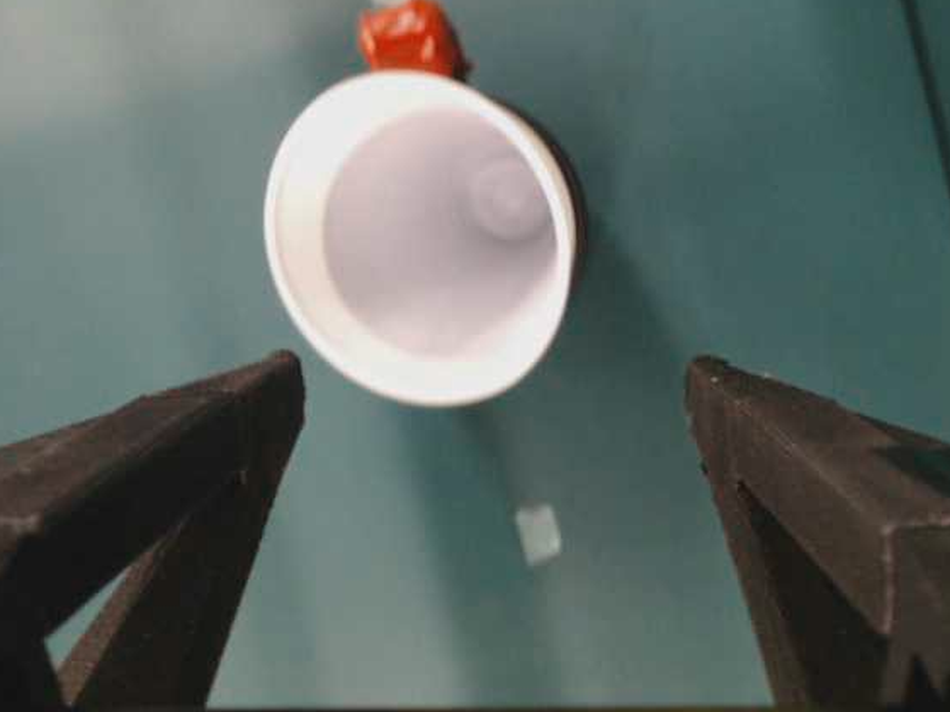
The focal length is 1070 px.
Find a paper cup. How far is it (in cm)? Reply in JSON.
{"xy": [418, 235], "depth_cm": 30.2}
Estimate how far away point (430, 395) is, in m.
0.26
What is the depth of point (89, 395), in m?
0.35
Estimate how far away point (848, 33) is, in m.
0.33
